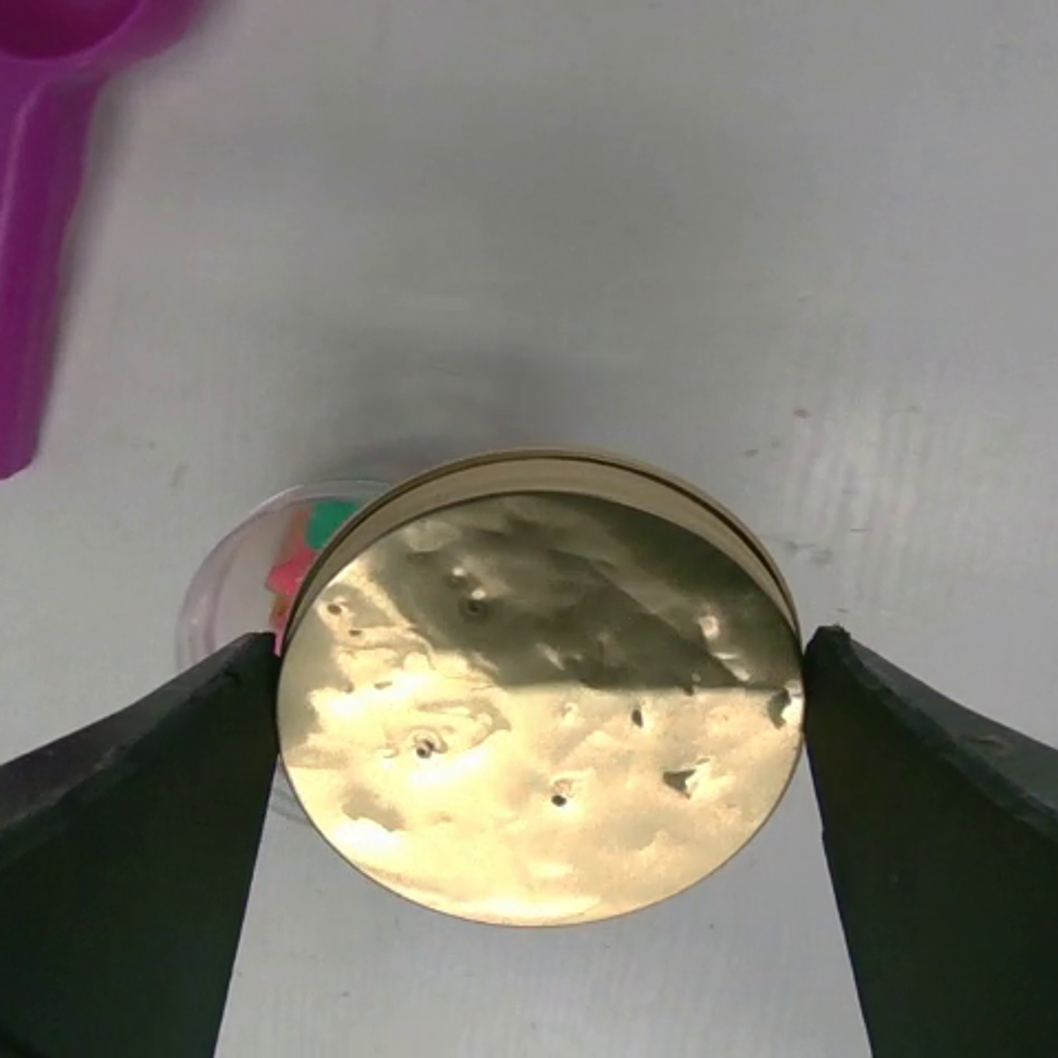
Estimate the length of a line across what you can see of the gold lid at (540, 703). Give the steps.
Physical size ≈ 7.8 cm
Endpoints: (540, 452), (540, 924)
Size in the image = 924 − 452 = 472 px
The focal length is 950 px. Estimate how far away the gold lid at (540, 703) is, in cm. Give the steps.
Distance = focal length × physical size / size in the image = 950 × 7.8 / 472 = 15.7 cm
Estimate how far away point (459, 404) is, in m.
0.26
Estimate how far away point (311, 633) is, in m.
0.15
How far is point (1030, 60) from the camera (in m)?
0.23
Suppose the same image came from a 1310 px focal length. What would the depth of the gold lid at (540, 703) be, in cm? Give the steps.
Distance = focal length × physical size / size in the image = 1310 × 7.8 / 472 = 21.6 cm
